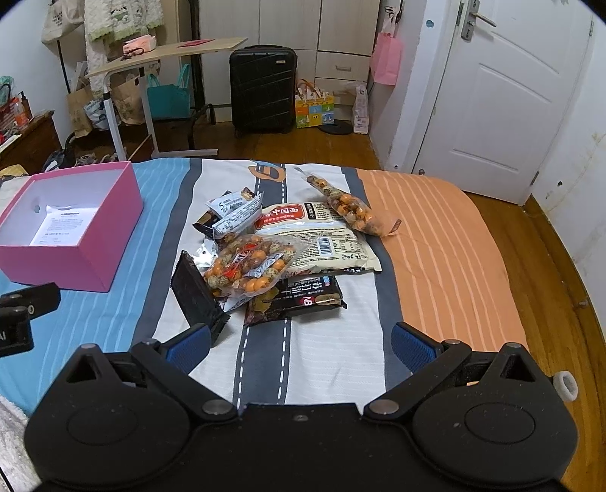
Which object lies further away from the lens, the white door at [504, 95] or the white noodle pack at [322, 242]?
the white door
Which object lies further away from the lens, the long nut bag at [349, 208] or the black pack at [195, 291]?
the long nut bag
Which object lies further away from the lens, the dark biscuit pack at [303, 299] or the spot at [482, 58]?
the spot at [482, 58]
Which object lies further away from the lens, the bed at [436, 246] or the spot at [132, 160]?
the spot at [132, 160]
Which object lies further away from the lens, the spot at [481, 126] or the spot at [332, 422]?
the spot at [481, 126]
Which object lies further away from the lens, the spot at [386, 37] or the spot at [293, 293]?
the spot at [386, 37]
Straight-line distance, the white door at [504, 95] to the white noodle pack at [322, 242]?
~1287 millimeters
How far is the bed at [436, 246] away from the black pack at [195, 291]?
~382 millimeters
